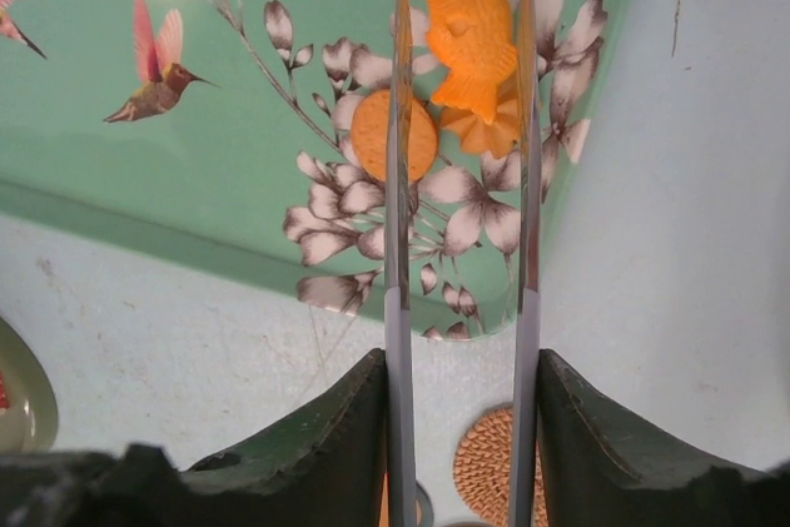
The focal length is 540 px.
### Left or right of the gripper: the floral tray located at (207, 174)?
left

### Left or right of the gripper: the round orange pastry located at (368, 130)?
left

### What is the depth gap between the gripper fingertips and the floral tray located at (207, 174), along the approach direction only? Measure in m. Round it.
~0.15 m

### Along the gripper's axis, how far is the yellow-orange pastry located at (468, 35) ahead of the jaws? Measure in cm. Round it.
~14 cm

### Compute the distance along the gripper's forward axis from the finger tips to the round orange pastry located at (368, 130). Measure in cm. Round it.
~14 cm

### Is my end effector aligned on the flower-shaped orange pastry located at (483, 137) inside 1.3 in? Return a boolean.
true

